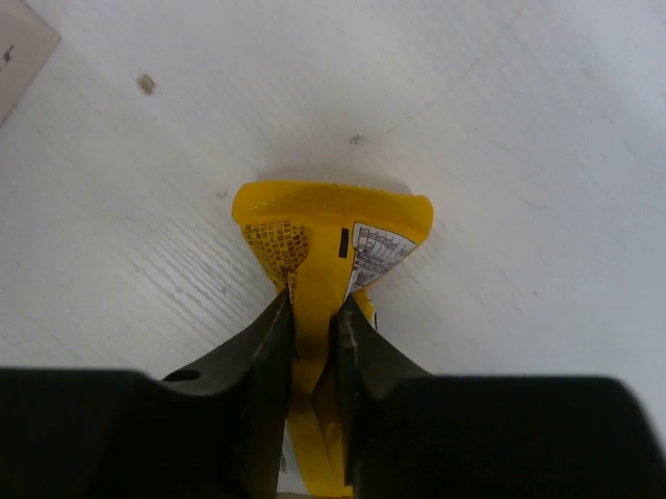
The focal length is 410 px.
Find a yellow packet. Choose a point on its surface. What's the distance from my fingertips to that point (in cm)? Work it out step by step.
Where the fingertips would meet: pixel (316, 301), depth ≈ 14.9 cm
Yellow packet: pixel (325, 239), depth ≈ 12.6 cm
Ahead = object depth - fingertip depth = 12.6 - 14.9 = -2.3 cm
Right of the fingertips ≈ 0.4 cm
Down from the fingertips ≈ -2.2 cm
Distance = √(ahead² + right² + down²) = √((-2.3)² + 0.4² + (-2.2)²) = 3.2 cm
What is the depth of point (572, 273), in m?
0.158
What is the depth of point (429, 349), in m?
0.163
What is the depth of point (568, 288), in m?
0.160
